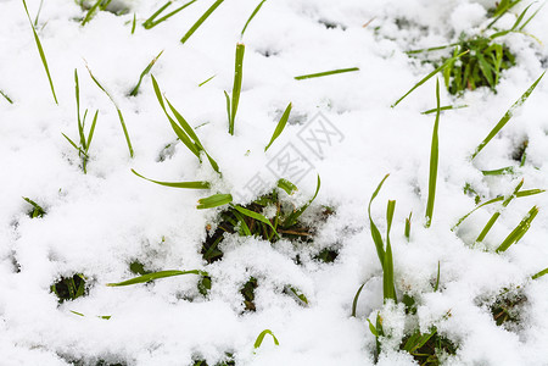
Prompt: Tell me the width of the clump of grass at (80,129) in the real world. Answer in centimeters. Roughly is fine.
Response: 2 centimeters

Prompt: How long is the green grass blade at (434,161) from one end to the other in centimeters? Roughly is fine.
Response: 9 centimeters

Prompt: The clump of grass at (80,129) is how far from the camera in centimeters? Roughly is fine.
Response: 40 centimeters

